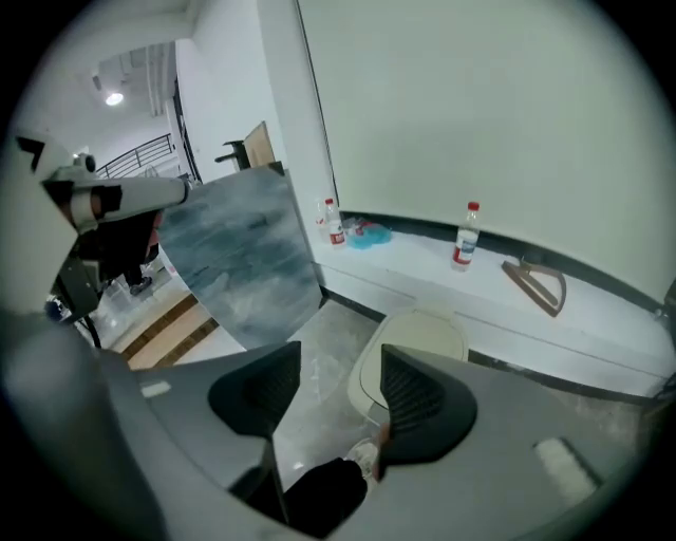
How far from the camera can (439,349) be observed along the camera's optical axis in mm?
290

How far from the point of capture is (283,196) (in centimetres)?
58.8

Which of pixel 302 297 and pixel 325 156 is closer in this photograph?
pixel 325 156

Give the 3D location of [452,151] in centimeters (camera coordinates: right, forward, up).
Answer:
(35.0, 37.5, 36.1)

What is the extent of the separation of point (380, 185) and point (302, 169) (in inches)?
13.36

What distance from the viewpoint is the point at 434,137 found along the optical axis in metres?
0.384

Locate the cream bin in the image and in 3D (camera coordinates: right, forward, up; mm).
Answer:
(419, 328), at (184, 338, -145)

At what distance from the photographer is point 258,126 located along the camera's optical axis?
1.741 ft

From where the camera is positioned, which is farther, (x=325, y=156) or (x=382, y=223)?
(x=382, y=223)

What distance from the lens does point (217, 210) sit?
1.368 ft

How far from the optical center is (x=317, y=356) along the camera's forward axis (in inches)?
28.05

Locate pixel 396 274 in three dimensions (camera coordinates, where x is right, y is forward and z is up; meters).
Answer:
(0.193, 0.536, -0.028)

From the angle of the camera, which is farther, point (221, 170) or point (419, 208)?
point (221, 170)

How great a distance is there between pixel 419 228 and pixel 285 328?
0.848 meters

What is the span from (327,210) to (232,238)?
375mm

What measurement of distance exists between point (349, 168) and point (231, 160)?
0.920m

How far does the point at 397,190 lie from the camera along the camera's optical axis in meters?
0.577

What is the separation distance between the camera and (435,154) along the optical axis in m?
0.415
